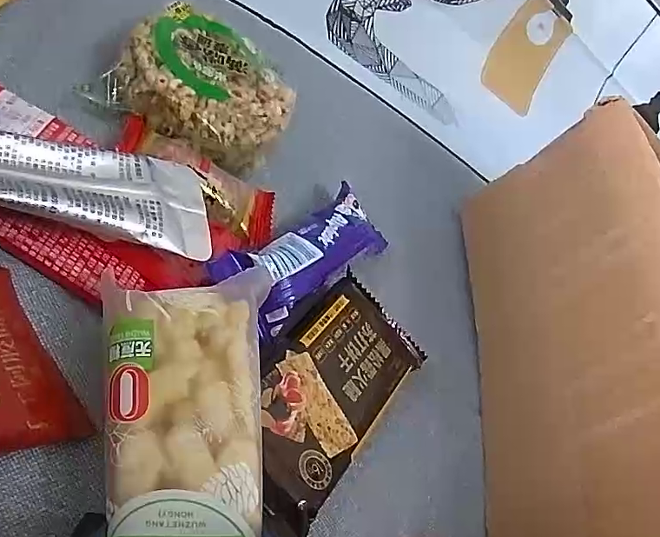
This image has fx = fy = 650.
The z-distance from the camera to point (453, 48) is 52.8 centimetres.
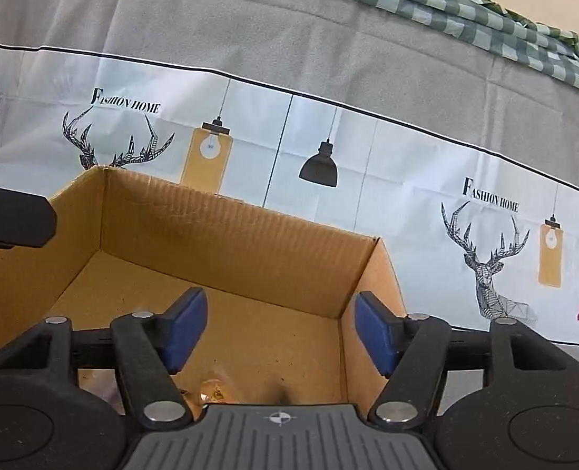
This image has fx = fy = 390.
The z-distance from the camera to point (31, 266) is 25.8 centimetres.
